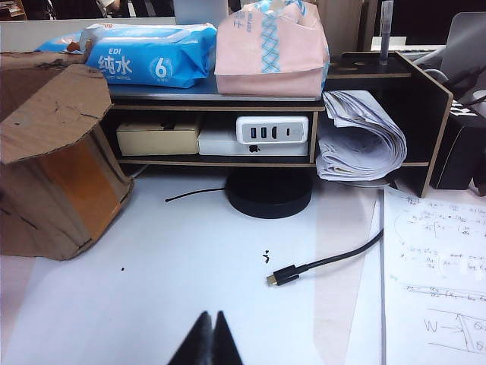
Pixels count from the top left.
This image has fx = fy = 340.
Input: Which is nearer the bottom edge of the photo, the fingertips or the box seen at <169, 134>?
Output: the fingertips
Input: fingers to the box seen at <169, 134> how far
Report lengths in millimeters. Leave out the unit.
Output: 326
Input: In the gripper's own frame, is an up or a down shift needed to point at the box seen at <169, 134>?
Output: down
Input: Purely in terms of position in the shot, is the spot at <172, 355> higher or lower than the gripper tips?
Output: lower
